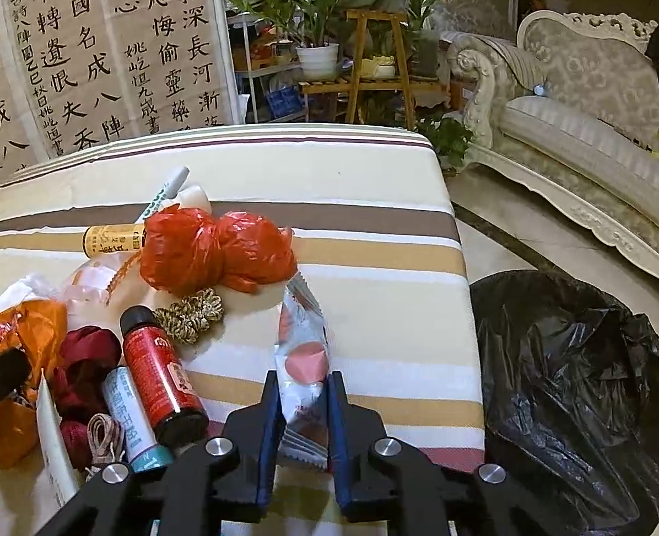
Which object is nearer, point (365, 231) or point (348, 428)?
point (348, 428)

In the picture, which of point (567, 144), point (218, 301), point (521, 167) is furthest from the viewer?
point (521, 167)

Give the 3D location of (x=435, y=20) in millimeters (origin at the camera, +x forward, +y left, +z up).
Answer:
(2248, -936, 2138)

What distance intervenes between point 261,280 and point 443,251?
4.32 inches

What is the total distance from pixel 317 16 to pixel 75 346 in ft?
4.328

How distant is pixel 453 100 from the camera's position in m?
2.410

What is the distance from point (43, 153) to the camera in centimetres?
66.7

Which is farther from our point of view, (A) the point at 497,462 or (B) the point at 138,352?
(A) the point at 497,462

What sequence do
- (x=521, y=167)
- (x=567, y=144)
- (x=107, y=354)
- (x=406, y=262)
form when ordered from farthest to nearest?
(x=521, y=167) → (x=567, y=144) → (x=406, y=262) → (x=107, y=354)

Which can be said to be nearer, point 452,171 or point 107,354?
point 107,354

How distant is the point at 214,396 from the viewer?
134 mm

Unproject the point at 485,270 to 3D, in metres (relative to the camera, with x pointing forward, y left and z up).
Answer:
(1.109, -0.550, 0.000)

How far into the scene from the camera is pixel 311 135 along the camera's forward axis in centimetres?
34.6

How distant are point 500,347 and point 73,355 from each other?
1.090 ft

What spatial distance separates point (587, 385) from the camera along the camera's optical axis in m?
0.251

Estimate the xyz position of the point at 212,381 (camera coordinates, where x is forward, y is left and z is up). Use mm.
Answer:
(139, 52, -50)

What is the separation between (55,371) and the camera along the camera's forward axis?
109 mm

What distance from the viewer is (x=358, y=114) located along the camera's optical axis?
1.270 m

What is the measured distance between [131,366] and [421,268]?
15.8 centimetres

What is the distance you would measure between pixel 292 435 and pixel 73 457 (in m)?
0.094

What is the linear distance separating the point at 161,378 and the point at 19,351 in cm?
7.9

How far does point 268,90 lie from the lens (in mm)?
1311

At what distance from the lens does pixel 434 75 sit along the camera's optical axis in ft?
3.804
